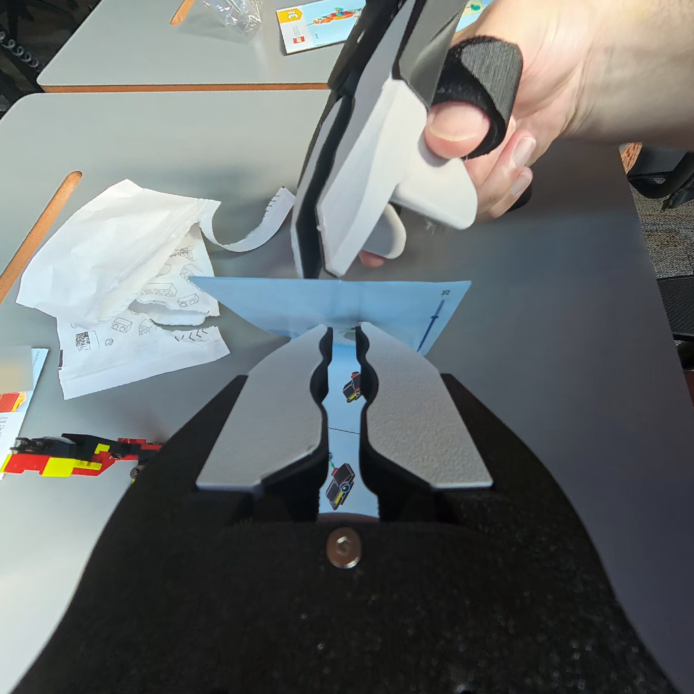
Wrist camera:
[request] If you measured from the camera, would the spot at pixel (x=551, y=426) or the spot at pixel (x=264, y=136) be closer?
[reply] The spot at pixel (x=551, y=426), I think.
[request] If you measured from the camera, would the spot at pixel (x=462, y=612) or the spot at pixel (x=614, y=80) be closer?
[reply] The spot at pixel (x=462, y=612), I think.
[request] If you measured from the camera, would the spot at pixel (x=97, y=183) or the spot at pixel (x=658, y=79) be closer?
[reply] The spot at pixel (x=658, y=79), I think.
[request] From the camera, how far is the spot at pixel (x=98, y=274)? I need it in centimeters.
[reply] The camera is 21.9 cm from the spot at pixel (x=98, y=274).
